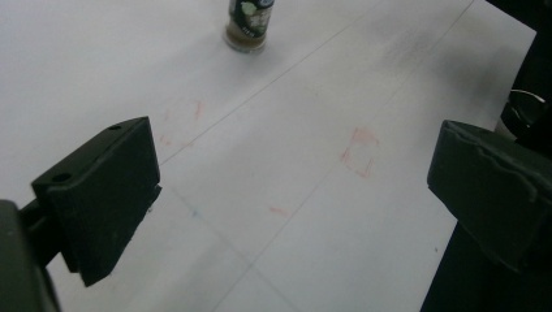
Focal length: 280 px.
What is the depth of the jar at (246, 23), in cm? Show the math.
Physical span: about 3.3 cm
Edges: (230, 21), (267, 27)
Apparent span = sqrt((267 - 230)^2 + (27 - 21)^2) = 37 px
Distance from the camera = focal length * physical span / apparent span = 280 * 3.3 / 37 = 25.0 cm
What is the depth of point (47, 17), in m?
0.233
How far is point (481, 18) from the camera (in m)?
0.434
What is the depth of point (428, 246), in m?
0.219
